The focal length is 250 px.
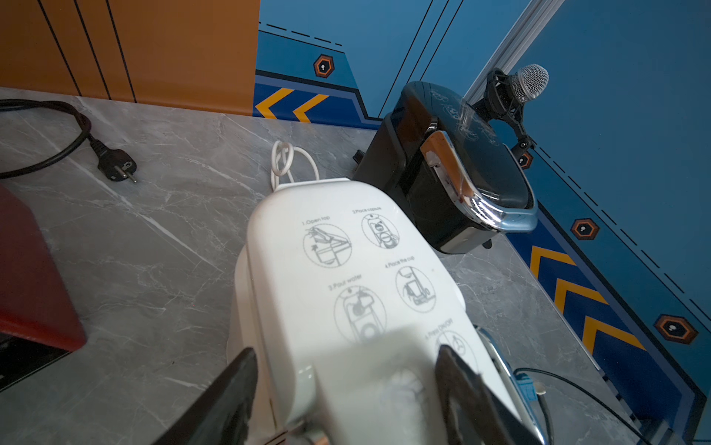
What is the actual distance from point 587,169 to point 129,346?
0.809 metres

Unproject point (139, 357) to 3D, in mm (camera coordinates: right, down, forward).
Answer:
(-209, 131, 251)

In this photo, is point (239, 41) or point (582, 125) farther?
point (582, 125)

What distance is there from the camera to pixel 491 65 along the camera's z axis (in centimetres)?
65.0

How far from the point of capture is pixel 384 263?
4.70 inches

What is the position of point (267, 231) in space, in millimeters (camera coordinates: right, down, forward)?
(-36, 6, 114)

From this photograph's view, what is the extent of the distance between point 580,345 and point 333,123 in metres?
0.703

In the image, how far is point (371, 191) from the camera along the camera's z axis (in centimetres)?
15.2

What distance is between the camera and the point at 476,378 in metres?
0.075

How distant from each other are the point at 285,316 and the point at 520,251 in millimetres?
731

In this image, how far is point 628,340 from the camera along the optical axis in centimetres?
48.5

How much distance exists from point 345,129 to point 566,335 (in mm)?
610

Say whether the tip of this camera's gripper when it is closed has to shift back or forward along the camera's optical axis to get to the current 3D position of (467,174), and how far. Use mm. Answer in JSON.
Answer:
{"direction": "forward", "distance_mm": 120}

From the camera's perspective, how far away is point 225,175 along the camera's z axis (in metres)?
0.409

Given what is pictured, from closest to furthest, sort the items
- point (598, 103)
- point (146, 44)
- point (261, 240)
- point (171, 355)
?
point (261, 240) → point (171, 355) → point (146, 44) → point (598, 103)

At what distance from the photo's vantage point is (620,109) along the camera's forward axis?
0.477 metres

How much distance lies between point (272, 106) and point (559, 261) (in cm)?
73.8

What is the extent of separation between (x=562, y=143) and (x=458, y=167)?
1.740ft

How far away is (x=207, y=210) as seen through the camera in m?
0.364

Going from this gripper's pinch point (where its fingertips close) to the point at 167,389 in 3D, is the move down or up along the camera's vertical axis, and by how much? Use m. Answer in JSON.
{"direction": "down", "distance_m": 0.107}

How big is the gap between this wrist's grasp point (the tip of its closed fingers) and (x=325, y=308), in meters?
0.020

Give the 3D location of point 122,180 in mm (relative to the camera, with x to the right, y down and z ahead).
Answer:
(-309, -49, 341)

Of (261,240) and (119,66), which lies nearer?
(261,240)

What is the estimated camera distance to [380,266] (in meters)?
0.117

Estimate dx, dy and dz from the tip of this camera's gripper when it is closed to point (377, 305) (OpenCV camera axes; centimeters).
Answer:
(1.2, -1.6, 0.9)

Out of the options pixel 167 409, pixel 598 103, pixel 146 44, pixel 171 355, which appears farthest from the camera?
pixel 598 103
